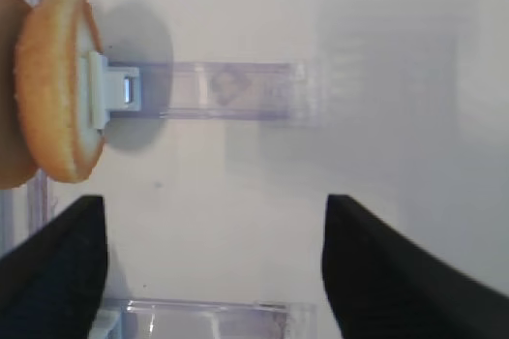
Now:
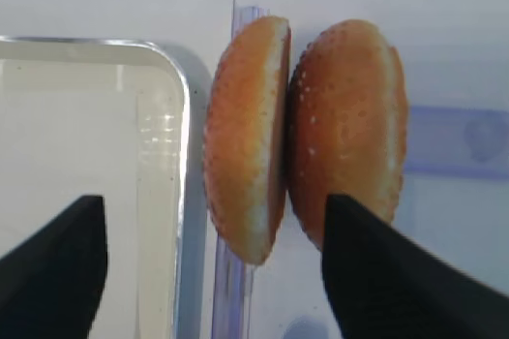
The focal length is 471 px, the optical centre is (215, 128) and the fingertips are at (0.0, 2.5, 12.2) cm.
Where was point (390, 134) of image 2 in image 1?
[60, 77]
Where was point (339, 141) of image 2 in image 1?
[24, 86]
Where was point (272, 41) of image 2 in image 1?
out of view
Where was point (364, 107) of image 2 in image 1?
[38, 58]
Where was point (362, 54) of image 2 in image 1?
[44, 17]
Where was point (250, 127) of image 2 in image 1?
out of view
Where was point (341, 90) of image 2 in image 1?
[27, 46]
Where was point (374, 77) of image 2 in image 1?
[47, 34]
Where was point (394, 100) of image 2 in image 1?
[62, 51]
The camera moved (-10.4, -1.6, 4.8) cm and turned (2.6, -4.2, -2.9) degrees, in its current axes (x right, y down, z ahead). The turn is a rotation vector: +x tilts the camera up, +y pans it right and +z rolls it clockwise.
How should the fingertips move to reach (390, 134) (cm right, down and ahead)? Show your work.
In image 1: (60, 77)
Lens distortion: small
Corrected for the turn = (60, 77) rotated by (-2.6, 4.2, 2.9) degrees = (100, 93)
Disparity in x = 100 - 390 = -290 px
Pixels from centre = 100 - 215 = -115 px
Depth = (focal length * move right - pixels from centre * move ahead) / disparity = (471 * (-10.4) - (-115) * 4.8) / (-290) = (-4898.4 - (-552)) / (-290) = -4346.4 / (-290) = 15.0 cm
Right of the camera = (x - centre x) * depth / focal length = (390 - 215) * 15.0 / 471 = 5.6 cm
Down from the camera = (y - centre y) * depth / focal length = (134 - 128) * 15.0 / 471 = 0.2 cm
From the fingertips = (right, down, depth) - fingertips = (5.6, 0.2, 15.0) - (0.0, 2.5, 12.2) = (5.6, -2.3, 2.8) cm
Would the fingertips close on that exact spot? no
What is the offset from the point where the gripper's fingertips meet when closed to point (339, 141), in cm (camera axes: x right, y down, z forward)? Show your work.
In image 1: (24, 86)
Lens distortion: small
Corrected for the turn = (24, 86) rotated by (-2.6, 4.2, 2.9) degrees = (65, 100)
Disparity in x = 65 - 339 = -274 px
Pixels from centre = 65 - 215 = -150 px
Depth = (focal length * move right - pixels from centre * move ahead) / disparity = (471 * (-10.4) - (-150) * 4.8) / (-274) = (-4898.4 - (-720)) / (-274) = -4178.4 / (-274) = 15.2 cm
Right of the camera = (x - centre x) * depth / focal length = (339 - 215) * 15.2 / 471 = 4.0 cm
Down from the camera = (y - centre y) * depth / focal length = (141 - 128) * 15.2 / 471 = 0.4 cm
From the fingertips = (right, down, depth) - fingertips = (4.0, 0.4, 15.2) - (0.0, 2.5, 12.2) = (4.0, -2.1, 3.0) cm
Would the fingertips close on that exact spot? no
